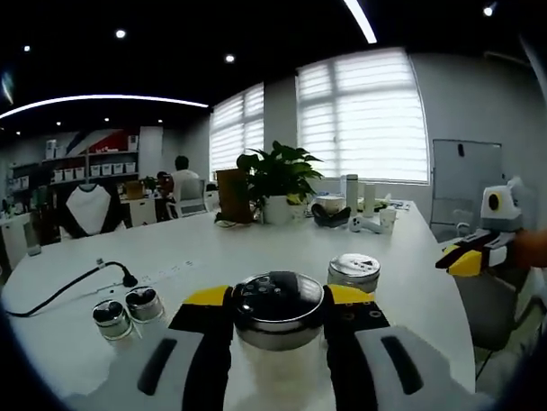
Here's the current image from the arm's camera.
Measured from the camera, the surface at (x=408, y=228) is 63 centimeters away.
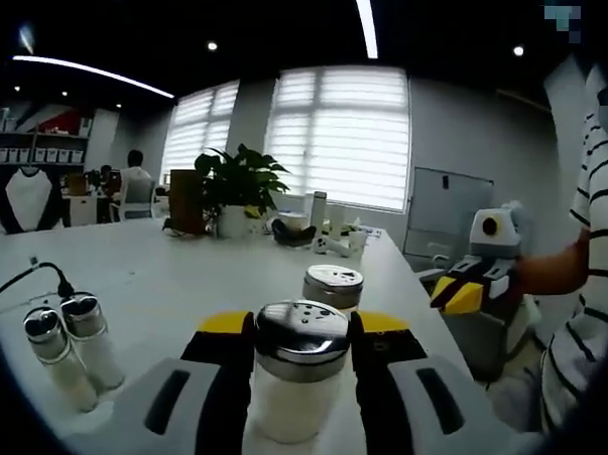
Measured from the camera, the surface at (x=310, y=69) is 222 centimeters away.
